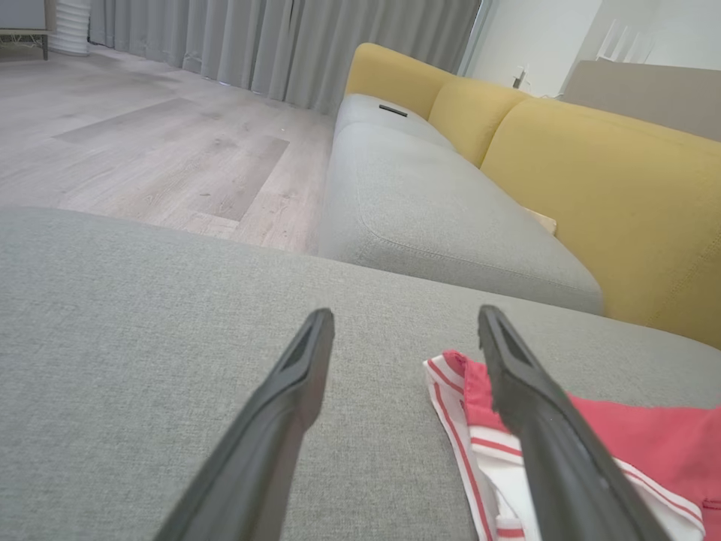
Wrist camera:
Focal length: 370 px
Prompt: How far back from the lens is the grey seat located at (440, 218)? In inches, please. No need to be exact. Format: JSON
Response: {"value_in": 27}

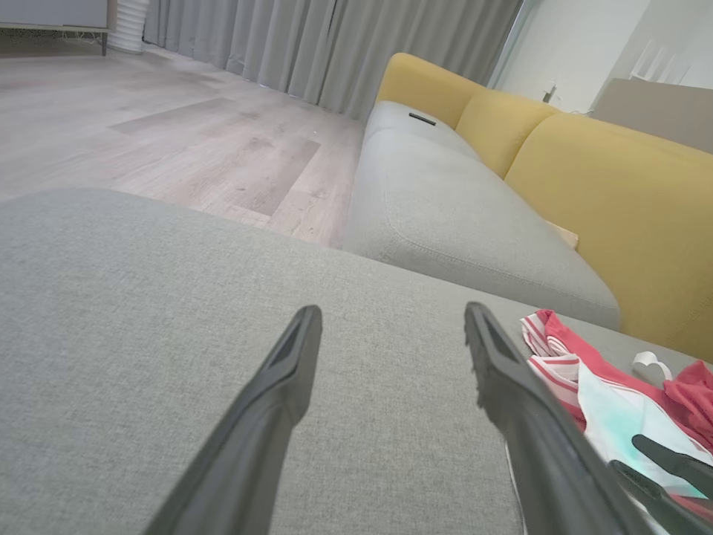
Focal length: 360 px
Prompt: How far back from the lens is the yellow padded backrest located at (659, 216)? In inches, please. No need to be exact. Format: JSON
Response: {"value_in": 29}

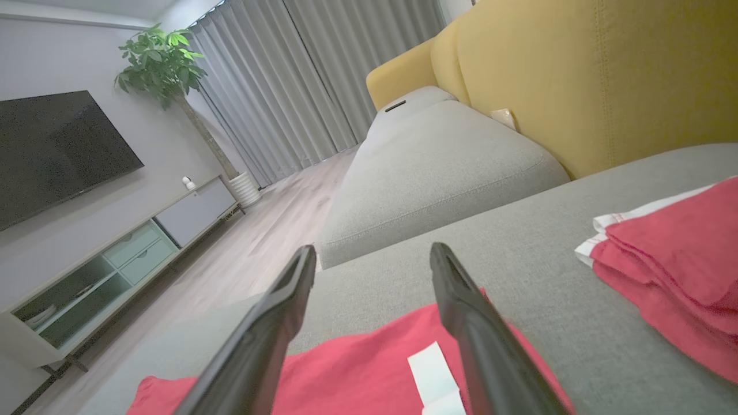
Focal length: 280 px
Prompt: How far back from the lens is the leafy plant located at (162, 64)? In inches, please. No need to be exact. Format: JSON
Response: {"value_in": 105}

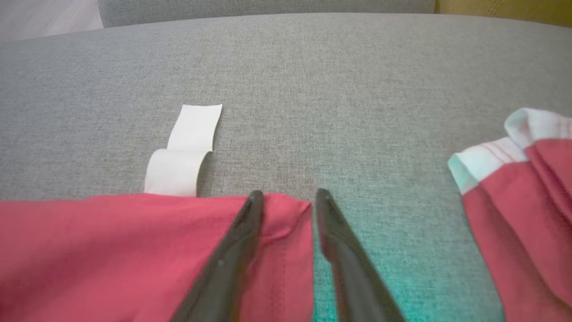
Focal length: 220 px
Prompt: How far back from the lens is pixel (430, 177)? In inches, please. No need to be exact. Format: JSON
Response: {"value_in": 4}

